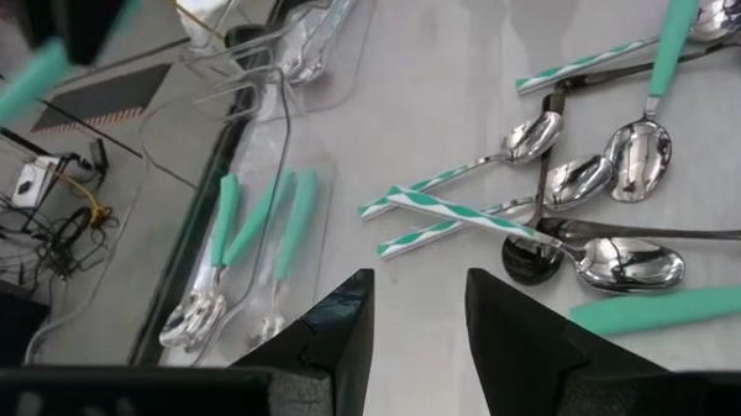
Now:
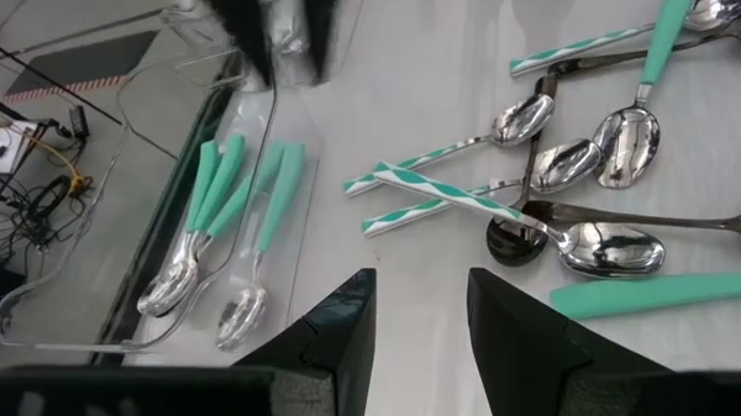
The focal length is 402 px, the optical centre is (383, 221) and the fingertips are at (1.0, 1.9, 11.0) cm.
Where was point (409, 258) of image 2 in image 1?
[425, 280]
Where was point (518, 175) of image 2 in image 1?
[530, 193]
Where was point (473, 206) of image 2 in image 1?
[487, 226]
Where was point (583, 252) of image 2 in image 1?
[601, 268]
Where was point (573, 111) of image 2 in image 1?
[582, 127]
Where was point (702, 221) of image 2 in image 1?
[720, 232]
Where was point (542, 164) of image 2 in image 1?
[554, 181]
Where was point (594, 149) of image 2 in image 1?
[605, 164]
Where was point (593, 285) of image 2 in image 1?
[613, 302]
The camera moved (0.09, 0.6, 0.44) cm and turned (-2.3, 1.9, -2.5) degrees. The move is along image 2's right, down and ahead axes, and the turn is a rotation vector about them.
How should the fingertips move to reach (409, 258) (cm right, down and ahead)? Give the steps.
Match in image 1: (425, 280)
Lens distortion: small
Corrected for the turn = (425, 280) rotated by (2.3, -1.9, 2.5) degrees = (409, 265)
Disparity in y = 265 - 258 = 7 px, too small to triangulate
Depth by eye ≈ 29.9 cm
Right of the camera = (x - centre x) * depth / focal length = (409 - 383) * 29.9 / 402 = 1.9 cm
Down from the camera = (y - centre y) * depth / focal length = (258 - 221) * 29.9 / 402 = 2.8 cm
From the fingertips = (right, down, depth) - fingertips = (1.9, 2.8, 29.9) - (1.0, 1.9, 11.0) = (0.9, 0.9, 18.9) cm
Between the fingers? no
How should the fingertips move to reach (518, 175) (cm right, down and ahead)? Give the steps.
Match in image 1: (530, 193)
Lens distortion: small
Corrected for the turn = (530, 193) rotated by (2.3, -1.9, 2.5) degrees = (517, 183)
Disparity in y = 183 - 175 = 8 px, too small to triangulate
Depth by eye ≈ 29.8 cm
Right of the camera = (x - centre x) * depth / focal length = (518 - 383) * 29.8 / 402 = 10.0 cm
Down from the camera = (y - centre y) * depth / focal length = (175 - 221) * 29.8 / 402 = -3.4 cm
From the fingertips = (right, down, depth) - fingertips = (10.0, -3.4, 29.8) - (1.0, 1.9, 11.0) = (9.0, -5.3, 18.8) cm
Between the fingers? no
